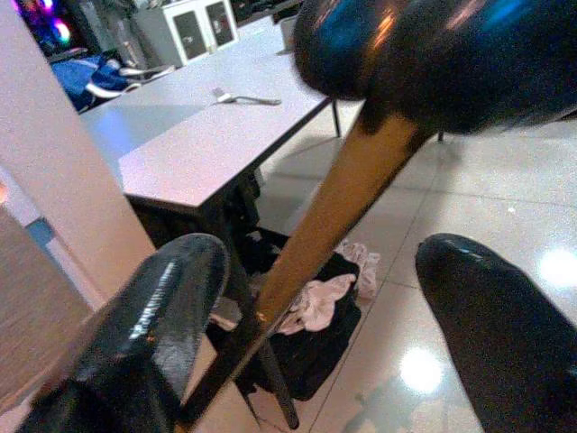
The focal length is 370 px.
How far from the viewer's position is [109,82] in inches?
43.85

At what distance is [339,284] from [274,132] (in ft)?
1.637

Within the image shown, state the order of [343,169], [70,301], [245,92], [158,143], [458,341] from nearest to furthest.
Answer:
[343,169]
[458,341]
[70,301]
[158,143]
[245,92]

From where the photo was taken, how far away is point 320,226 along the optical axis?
0.069 m

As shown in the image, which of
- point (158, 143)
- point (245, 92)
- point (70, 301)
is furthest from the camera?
point (245, 92)

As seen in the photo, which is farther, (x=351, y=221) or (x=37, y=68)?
(x=37, y=68)

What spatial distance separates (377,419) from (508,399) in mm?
932

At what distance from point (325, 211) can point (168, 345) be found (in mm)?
37

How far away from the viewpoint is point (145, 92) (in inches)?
39.90

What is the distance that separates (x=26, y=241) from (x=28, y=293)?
63 millimetres

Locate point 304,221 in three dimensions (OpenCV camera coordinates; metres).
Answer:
(0.003, 0.001, 0.071)

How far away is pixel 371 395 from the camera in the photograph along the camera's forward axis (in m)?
0.911

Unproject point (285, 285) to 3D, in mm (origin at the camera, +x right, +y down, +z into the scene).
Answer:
(-1, 15, 76)

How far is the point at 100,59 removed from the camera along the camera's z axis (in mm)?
1135

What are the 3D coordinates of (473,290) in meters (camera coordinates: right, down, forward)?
(0.040, 0.016, 0.078)

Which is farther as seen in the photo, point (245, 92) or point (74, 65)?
point (74, 65)

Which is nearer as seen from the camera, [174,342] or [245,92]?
[174,342]

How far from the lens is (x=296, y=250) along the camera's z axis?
73 millimetres

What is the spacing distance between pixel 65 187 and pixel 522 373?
482 mm

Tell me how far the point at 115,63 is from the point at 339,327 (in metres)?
1.118

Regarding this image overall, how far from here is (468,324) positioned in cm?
8.0

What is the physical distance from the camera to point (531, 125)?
6.0 centimetres

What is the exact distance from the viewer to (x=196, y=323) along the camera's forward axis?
3.16 inches
